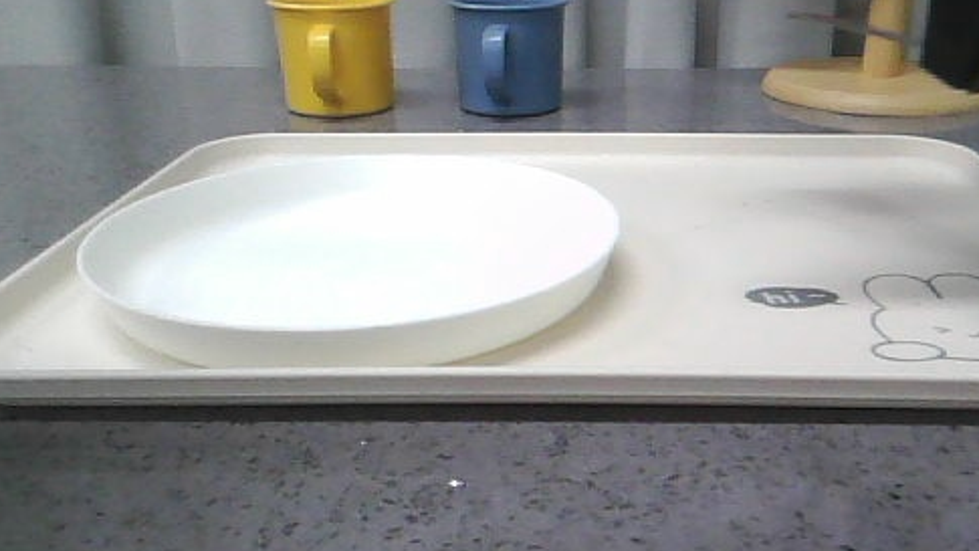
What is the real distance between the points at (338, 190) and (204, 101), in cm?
42.0
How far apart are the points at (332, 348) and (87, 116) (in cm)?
63.9
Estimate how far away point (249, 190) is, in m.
0.413
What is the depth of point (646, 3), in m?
0.753
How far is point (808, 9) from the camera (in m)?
0.755
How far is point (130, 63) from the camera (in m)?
0.842
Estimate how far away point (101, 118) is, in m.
0.803
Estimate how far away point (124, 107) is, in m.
0.853
